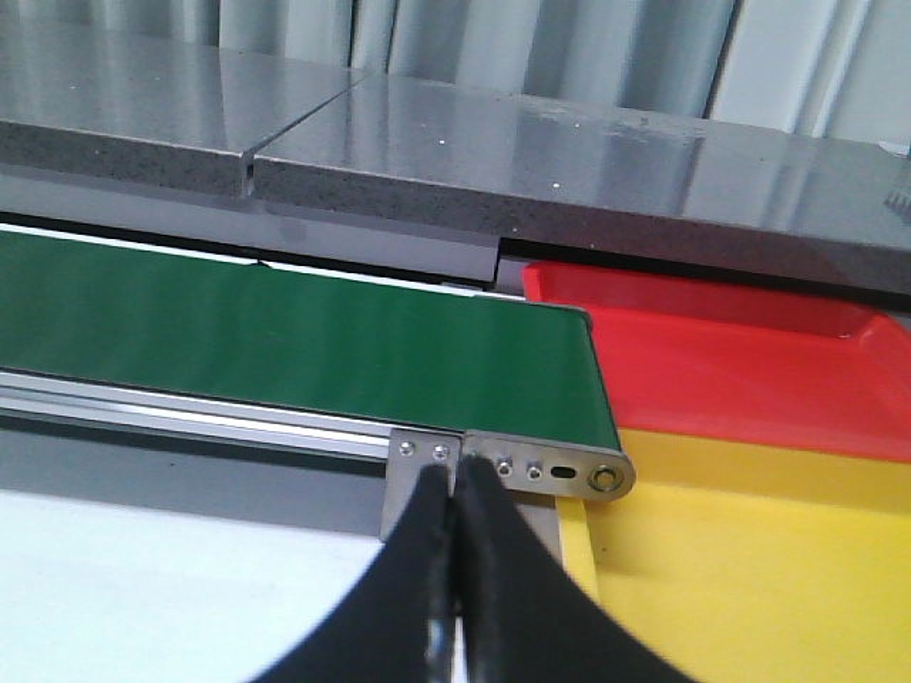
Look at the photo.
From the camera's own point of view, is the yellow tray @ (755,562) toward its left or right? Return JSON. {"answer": "right"}
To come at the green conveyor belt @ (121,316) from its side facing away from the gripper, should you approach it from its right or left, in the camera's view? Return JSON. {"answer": "left"}
